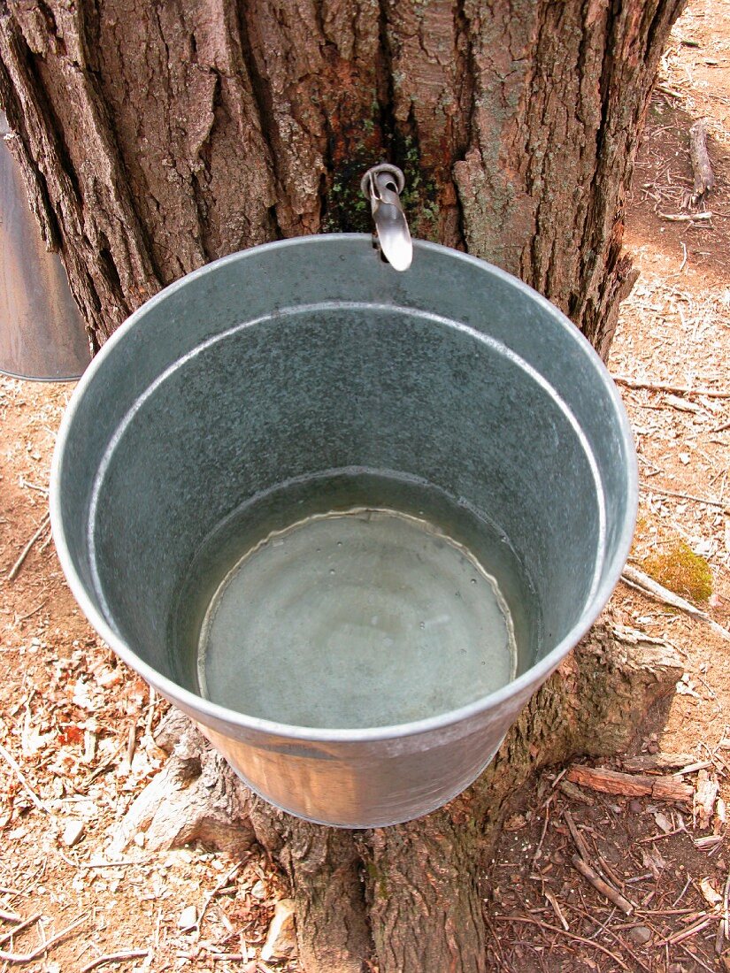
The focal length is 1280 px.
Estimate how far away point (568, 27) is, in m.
0.67
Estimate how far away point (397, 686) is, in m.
0.83
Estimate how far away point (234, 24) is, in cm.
66.9
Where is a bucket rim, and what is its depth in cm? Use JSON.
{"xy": [389, 730], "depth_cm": 56.2}
